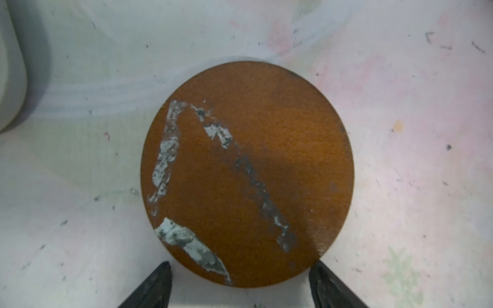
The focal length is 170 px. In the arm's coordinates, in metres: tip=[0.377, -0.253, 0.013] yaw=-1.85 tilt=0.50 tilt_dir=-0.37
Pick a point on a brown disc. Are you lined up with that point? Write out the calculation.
Brown disc: pixel (247, 169)
Where the gripper would land: (239, 267)
Error right in the picture ≈ 0.005 m
Error up in the picture ≈ 0.049 m
Picture right, in the arm's axes = (cos(yaw), sin(yaw)) = (cos(-1.85), sin(-1.85)) = (-0.276, -0.961)
Picture up, in the arm's axes = (-sin(yaw), cos(yaw)) = (0.961, -0.276)
Move = error right * picture right + error up * picture up = 0.005 * (-0.276, -0.961) + 0.049 * (0.961, -0.276) = (0.046, -0.018) m
New position = tip + move = (0.377, -0.253) + (0.046, -0.018) = (0.423, -0.271) m
Length of the move = sqrt(0.046^2 + (-0.018)^2) = 0.049 m
Lined up (within 0.02 m)? 0.049 >= 0.02, so no
